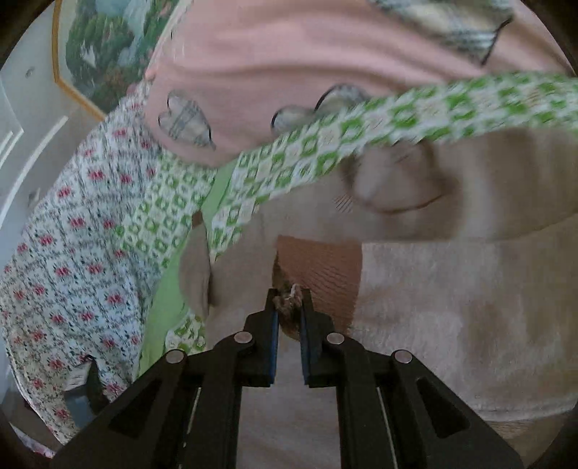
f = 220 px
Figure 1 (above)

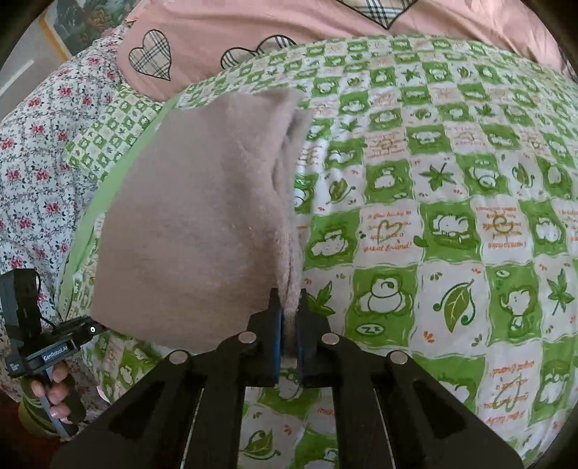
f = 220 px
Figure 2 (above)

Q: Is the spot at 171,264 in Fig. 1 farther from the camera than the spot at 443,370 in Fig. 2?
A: yes
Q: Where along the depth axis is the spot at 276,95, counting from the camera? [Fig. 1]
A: 32.8 centimeters
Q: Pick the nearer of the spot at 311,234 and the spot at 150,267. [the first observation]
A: the spot at 311,234
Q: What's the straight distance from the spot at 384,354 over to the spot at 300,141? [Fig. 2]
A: 20.8 centimeters
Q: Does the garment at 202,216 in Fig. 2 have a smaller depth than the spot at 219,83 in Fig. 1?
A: yes
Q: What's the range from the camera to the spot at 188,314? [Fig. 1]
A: 39.9 centimeters
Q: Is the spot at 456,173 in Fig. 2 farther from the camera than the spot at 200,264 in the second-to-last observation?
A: no
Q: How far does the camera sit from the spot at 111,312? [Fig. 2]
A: 14.9 centimeters
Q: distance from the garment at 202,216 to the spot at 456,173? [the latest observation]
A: 18.6 centimeters
